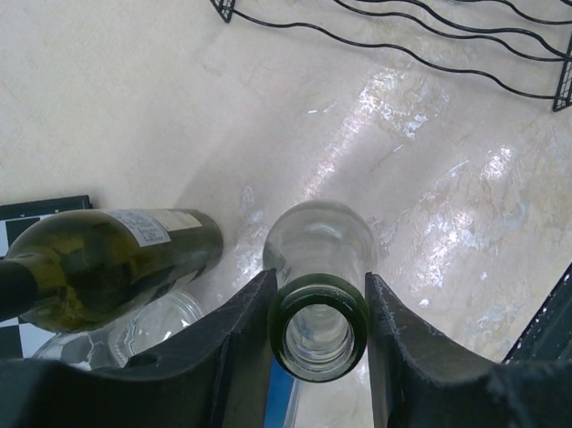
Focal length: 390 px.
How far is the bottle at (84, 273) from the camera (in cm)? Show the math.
Physical size ≈ 7.0 cm
Edges: (82, 210), (87, 328)
Size in pixels = sqrt((87 - 82)^2 + (328 - 210)^2) = 118 px
Distance from the camera = focal length * physical size / size in pixels = 390 * 7.0 / 118 = 23.1 cm
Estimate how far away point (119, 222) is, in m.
0.243
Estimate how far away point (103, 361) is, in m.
0.393
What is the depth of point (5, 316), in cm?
17.7
